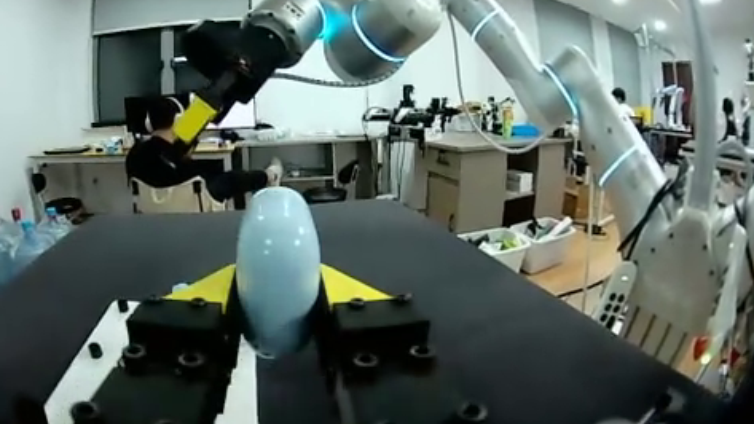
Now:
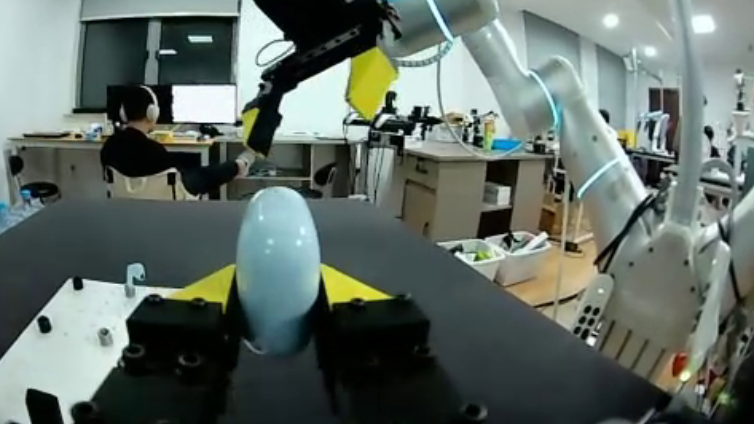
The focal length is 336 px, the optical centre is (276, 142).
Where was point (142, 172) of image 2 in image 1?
[168, 183]
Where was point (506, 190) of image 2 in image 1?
[527, 177]
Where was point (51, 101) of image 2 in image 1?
[70, 117]
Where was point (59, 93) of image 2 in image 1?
[77, 108]
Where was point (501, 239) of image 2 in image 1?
[525, 227]
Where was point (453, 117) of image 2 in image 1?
[471, 106]
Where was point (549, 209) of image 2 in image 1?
[571, 193]
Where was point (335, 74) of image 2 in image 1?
hidden
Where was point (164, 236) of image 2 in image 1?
[201, 251]
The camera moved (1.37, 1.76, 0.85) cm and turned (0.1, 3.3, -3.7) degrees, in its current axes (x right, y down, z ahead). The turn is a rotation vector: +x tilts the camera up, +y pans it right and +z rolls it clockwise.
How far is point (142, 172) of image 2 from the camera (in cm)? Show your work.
Same point in image 1: (168, 183)
Lens distortion: too large to triangulate
Depth ≈ 153.4 cm
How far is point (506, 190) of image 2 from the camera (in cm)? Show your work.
Same point in image 1: (527, 177)
Lens distortion: too large to triangulate
Depth ≈ 175.1 cm
